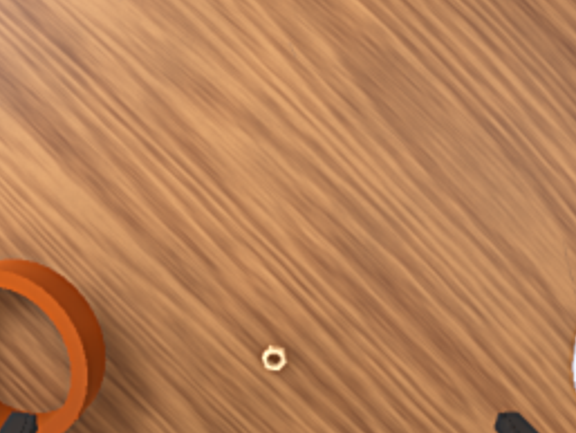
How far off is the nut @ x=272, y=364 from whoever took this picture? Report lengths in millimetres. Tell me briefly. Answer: 307 millimeters or so.
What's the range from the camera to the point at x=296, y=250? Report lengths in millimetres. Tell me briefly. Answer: Around 301 millimeters.
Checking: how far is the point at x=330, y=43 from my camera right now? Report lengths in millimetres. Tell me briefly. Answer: Somewhere near 286 millimeters.
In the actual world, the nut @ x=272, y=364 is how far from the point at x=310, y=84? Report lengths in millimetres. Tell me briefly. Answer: Straight line: 127 millimeters.
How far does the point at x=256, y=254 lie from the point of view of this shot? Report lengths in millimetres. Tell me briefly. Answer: About 303 millimeters.
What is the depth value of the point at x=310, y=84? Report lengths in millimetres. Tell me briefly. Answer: Estimated at 290 millimeters.
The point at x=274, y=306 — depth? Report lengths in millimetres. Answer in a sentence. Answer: It's roughly 306 millimeters from the lens.
